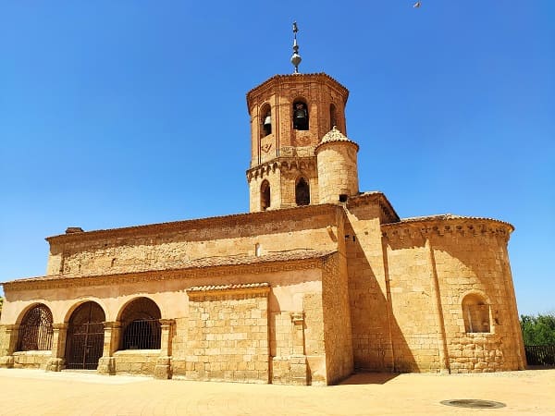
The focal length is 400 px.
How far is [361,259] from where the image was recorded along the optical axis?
15758 millimetres

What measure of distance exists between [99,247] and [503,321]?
17706 millimetres

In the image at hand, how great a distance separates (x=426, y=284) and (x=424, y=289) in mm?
231

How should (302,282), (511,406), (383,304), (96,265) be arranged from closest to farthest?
(511,406)
(302,282)
(383,304)
(96,265)

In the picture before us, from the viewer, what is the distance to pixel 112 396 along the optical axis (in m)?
9.77

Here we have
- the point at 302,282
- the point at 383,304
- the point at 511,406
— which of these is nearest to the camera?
the point at 511,406

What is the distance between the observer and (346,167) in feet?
58.1

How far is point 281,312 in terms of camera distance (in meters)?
12.5

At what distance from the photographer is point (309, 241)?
1578cm

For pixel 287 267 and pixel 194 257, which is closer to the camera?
pixel 287 267

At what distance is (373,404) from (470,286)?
7967 mm

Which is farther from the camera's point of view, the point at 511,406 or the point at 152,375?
the point at 152,375

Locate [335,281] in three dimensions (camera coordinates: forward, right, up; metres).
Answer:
(13.81, 2.00, -2.54)

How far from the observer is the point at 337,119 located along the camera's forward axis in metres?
21.3

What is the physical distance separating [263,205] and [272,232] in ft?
13.4

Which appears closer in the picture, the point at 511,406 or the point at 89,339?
the point at 511,406

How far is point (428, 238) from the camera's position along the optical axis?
1523 centimetres

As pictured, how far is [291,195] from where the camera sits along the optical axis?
1947 cm

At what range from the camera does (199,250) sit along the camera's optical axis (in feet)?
57.1

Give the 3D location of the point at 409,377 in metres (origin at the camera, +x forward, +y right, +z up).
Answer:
(13.12, 4.33, -5.57)

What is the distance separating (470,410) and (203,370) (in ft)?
25.9

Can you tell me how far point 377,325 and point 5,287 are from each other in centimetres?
1613

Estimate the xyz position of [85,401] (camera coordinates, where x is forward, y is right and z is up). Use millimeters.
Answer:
(9062, -4351, -4393)
